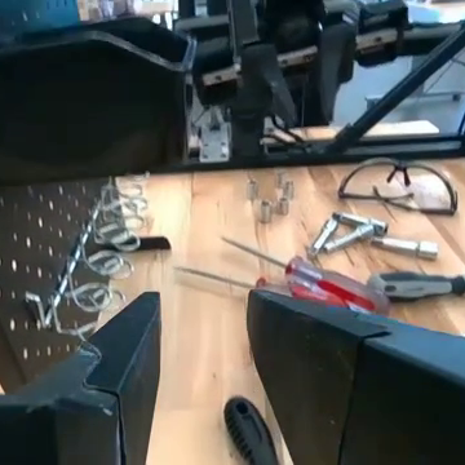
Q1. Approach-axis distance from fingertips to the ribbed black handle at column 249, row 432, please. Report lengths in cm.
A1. 14.0 centimetres.

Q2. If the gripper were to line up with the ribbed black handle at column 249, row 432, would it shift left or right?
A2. Right.

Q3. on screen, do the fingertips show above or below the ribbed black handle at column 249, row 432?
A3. Above.

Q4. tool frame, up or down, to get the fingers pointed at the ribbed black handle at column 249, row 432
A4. Down.

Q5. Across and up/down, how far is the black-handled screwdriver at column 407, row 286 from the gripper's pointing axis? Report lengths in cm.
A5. Right: 22.0 centimetres; down: 13.1 centimetres.

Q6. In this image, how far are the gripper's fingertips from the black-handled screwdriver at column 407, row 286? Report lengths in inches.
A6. 14.8 inches.

